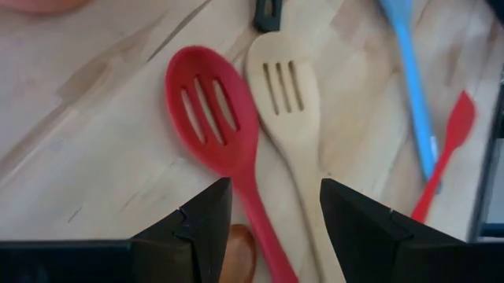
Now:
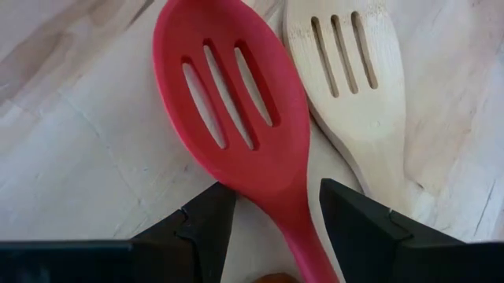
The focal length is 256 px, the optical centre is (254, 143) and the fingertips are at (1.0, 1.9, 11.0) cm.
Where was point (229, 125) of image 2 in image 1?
[208, 129]
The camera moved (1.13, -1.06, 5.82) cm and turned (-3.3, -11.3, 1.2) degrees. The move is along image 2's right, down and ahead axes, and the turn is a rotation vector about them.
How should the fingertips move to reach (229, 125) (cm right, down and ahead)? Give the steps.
Match in image 1: (208, 129)
Lens distortion: small
Without the rotation = (208, 129) rotated by (3.3, 11.3, -1.2) degrees = (258, 115)
Parallax in x = 258 − 229 = 29 px
Pixels from centre = 258 − 254 = 4 px
Depth = (focal length × move right − pixels from centre × move ahead) / parallax = (256 × 1.13 − 4 × 5.82) / 29 = (289.28 − 23.28) / 29 = 266 / 29 = 9.2 cm
Right of the camera = (x − centre x) × depth / focal length = (229 − 254) × 9.2 / 256 = -0.9 cm
Down from the camera = (y − centre y) × depth / focal length = (125 − 143) × 9.2 / 256 = -0.6 cm
From the fingertips = (right, down, depth) − fingertips = (-0.9, -0.6, 9.2) − (1.0, 1.9, 11.0) = (-1.9, -2.5, -1.8) cm
If I closed now, would that point be between the fingertips? no
